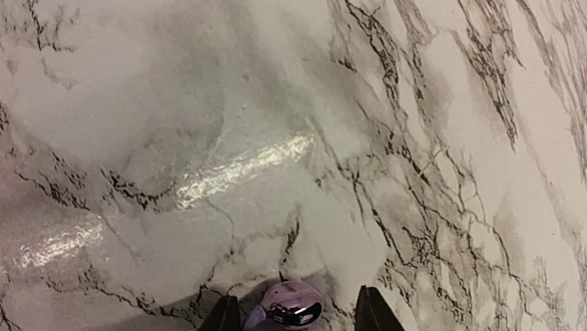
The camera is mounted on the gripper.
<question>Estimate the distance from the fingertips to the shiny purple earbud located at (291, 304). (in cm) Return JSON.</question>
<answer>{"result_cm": 0.6}</answer>
